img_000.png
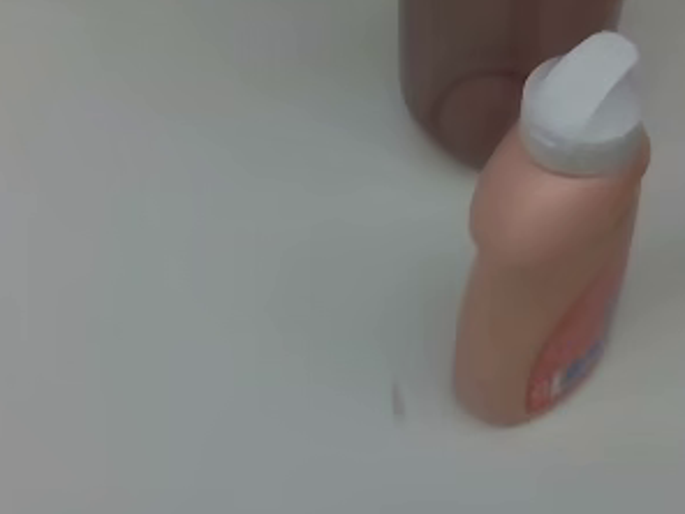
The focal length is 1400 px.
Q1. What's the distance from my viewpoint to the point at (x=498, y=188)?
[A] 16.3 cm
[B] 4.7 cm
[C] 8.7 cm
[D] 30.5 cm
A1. [D] 30.5 cm

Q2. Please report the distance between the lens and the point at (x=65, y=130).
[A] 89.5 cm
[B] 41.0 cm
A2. [B] 41.0 cm

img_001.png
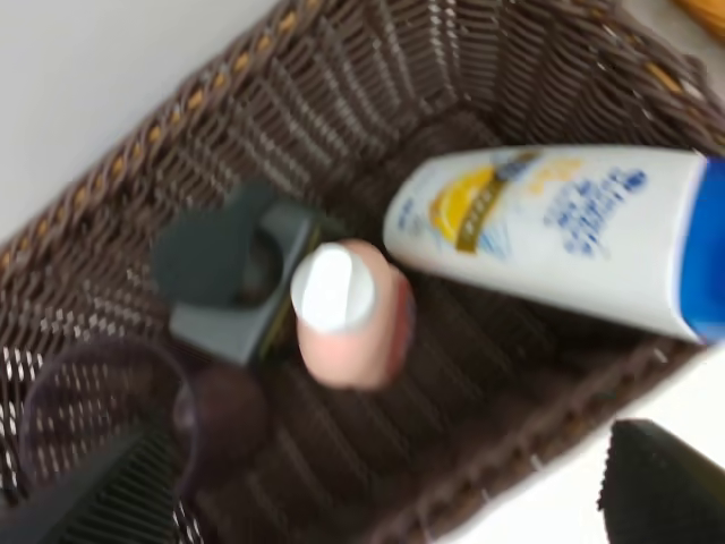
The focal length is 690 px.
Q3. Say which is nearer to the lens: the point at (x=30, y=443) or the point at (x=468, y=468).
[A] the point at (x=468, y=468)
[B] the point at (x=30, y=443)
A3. [A] the point at (x=468, y=468)

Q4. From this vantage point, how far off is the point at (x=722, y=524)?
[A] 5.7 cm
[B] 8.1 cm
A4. [B] 8.1 cm

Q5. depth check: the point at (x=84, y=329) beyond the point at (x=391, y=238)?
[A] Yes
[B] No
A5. [A] Yes

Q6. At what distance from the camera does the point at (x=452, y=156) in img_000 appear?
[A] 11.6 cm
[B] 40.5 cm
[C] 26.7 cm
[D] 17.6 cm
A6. [B] 40.5 cm

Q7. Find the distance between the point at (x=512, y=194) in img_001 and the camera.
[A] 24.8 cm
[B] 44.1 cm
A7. [A] 24.8 cm

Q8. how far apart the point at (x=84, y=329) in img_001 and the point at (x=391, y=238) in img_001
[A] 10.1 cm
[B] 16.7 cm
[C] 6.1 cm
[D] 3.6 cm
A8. [B] 16.7 cm

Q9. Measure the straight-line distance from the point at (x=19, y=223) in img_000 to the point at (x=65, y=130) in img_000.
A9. 3.5 cm

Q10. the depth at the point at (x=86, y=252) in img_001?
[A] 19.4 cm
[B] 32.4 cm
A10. [B] 32.4 cm

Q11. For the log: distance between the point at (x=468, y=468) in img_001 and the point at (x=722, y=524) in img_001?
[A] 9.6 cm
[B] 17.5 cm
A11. [B] 17.5 cm

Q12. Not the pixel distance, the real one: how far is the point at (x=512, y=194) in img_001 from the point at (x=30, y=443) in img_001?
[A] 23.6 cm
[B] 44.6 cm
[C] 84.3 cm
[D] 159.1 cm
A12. [A] 23.6 cm

